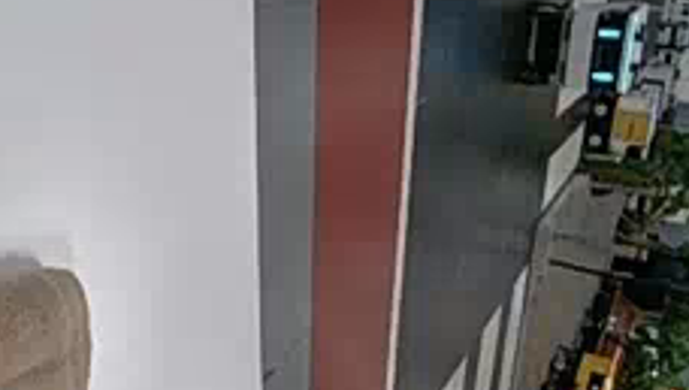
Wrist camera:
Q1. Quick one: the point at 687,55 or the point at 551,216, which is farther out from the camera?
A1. the point at 687,55

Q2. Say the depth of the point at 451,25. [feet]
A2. 11.0 feet

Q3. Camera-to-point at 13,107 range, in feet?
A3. 1.0 feet

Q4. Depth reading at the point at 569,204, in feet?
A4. 24.2 feet

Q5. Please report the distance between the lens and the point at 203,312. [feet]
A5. 1.5 feet

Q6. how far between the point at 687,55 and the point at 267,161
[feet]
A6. 41.4 feet

